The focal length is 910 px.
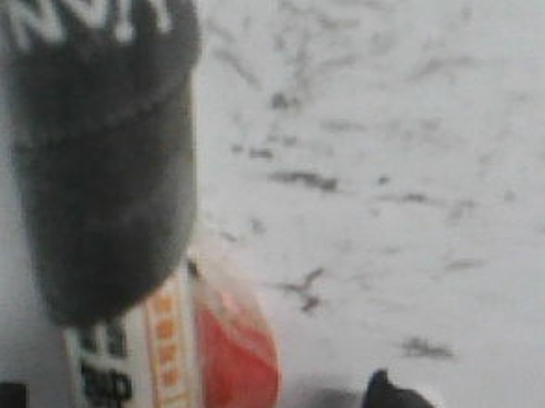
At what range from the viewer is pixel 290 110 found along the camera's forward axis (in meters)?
0.116

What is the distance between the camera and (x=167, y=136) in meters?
0.090

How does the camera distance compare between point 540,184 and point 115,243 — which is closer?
point 115,243

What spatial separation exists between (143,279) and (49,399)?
0.050 m

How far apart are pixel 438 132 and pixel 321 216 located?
1.9 centimetres

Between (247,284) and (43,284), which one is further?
(247,284)

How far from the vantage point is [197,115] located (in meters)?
0.117

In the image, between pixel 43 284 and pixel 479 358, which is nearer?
pixel 43 284

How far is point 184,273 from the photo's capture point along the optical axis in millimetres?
102

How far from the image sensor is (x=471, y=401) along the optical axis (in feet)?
0.440

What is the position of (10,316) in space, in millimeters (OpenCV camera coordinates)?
(-38, 16, 130)

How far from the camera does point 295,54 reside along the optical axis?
0.113 m

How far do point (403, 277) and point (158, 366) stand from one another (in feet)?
0.131

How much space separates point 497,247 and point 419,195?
1.3 centimetres

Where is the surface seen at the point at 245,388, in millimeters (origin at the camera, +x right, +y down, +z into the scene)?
(-4, 24, 118)

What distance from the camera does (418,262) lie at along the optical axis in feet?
0.409

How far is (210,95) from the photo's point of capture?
11.5cm

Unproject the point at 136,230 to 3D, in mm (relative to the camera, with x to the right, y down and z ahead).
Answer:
(-14, 3, 93)

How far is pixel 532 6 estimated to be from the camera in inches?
4.32

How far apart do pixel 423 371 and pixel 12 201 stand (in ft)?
0.207
